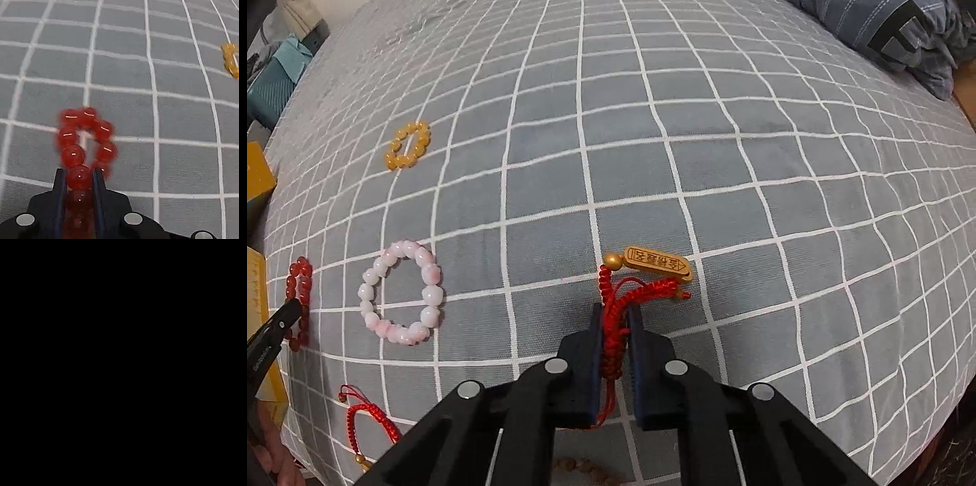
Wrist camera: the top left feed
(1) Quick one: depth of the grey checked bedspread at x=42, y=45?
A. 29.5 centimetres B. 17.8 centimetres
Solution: B
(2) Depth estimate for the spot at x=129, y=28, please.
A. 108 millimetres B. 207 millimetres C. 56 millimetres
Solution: B
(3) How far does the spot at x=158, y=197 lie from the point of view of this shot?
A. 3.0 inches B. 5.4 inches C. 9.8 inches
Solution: B
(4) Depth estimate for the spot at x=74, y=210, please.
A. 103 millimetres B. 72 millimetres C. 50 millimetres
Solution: A
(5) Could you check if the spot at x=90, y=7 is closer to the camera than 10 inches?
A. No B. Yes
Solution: B
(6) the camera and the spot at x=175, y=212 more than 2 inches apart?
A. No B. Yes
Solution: B
